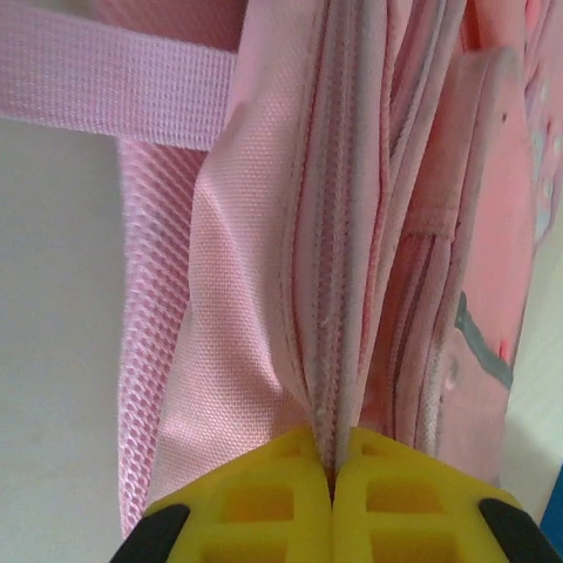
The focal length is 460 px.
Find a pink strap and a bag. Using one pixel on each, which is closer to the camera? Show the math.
Pink strap: pixel (153, 106), depth ≈ 12.5 cm
Bag: pixel (340, 184), depth ≈ 7.9 cm
Depths: 7.9 < 12.5
Answer: bag
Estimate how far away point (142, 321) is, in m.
0.13
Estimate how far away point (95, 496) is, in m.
0.18
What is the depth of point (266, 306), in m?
0.09
